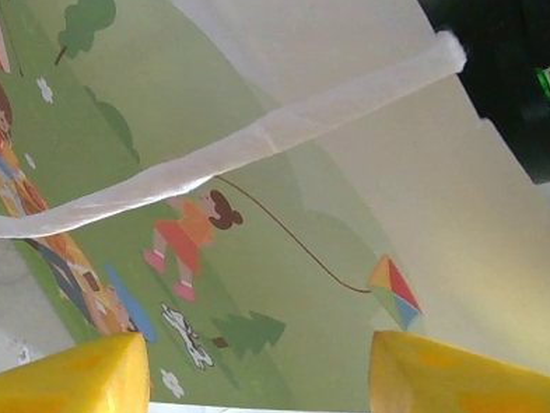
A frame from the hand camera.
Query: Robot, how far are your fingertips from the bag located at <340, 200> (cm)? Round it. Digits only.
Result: 4
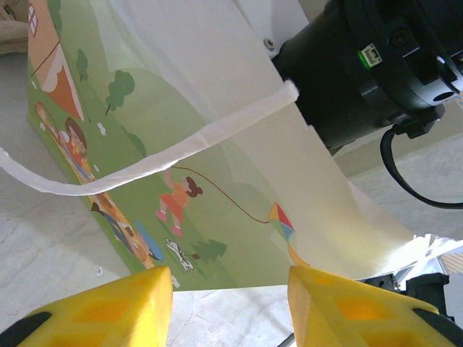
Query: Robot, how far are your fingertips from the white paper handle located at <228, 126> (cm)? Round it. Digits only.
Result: 5
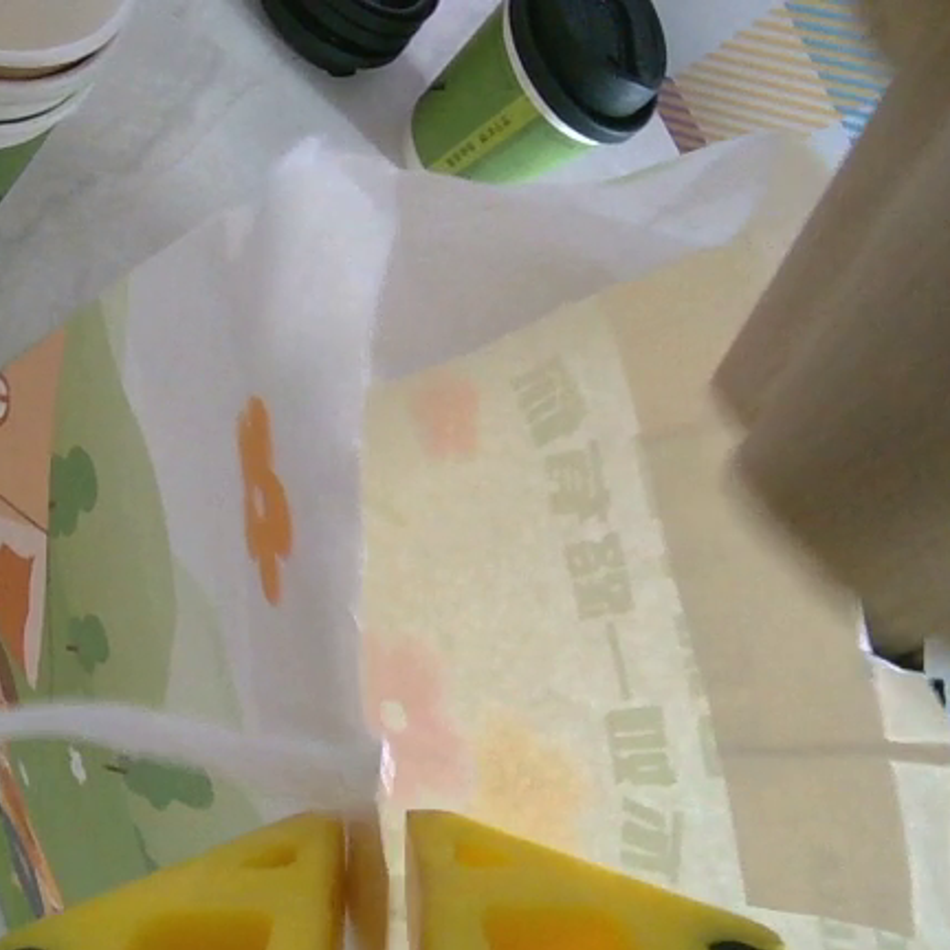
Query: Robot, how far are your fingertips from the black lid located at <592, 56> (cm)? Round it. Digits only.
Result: 37
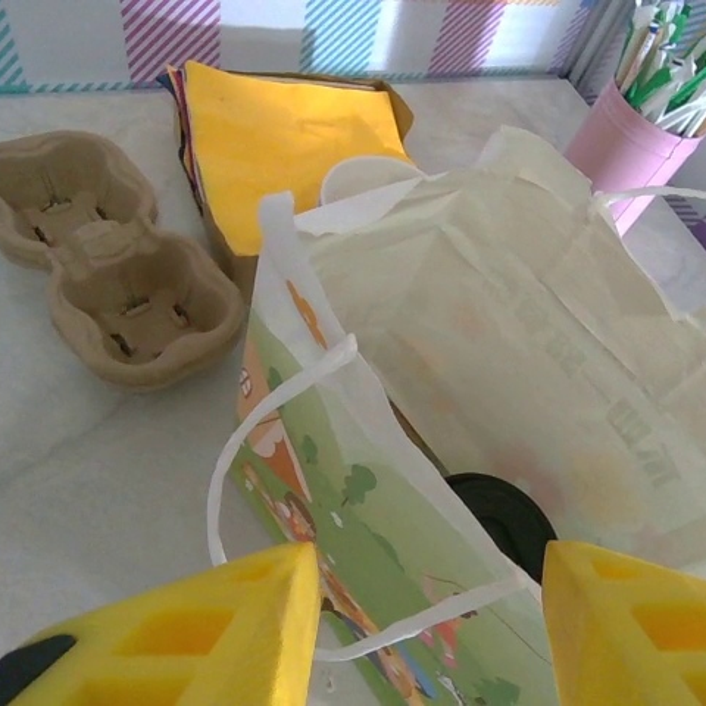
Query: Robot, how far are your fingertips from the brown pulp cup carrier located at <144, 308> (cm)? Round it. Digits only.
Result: 38
